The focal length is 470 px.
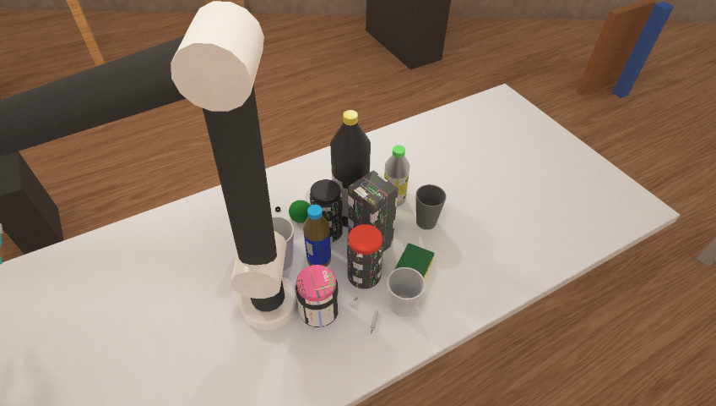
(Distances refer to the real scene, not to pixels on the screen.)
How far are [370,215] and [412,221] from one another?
23.2 cm

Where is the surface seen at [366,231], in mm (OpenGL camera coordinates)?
(17, -59, -973)

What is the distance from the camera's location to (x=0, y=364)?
36.34 inches

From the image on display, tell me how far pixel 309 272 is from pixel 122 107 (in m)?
0.474

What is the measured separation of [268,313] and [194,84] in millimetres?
555

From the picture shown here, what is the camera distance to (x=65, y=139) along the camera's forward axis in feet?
7.724

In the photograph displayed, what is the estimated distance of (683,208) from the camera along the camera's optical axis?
6.832 ft

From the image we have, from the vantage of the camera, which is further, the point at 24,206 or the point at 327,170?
the point at 24,206

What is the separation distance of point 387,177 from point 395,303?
328mm

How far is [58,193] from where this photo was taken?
2110 millimetres

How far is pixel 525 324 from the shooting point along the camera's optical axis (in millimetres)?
1699

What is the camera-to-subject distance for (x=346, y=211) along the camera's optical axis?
3.678ft

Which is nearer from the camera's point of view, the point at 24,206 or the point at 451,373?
the point at 451,373

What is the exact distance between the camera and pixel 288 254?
1.036 m

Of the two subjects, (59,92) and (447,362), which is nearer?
(59,92)

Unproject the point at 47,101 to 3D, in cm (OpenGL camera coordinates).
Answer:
(-39.1, 12.8, -59.3)

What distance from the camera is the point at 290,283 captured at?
1013mm
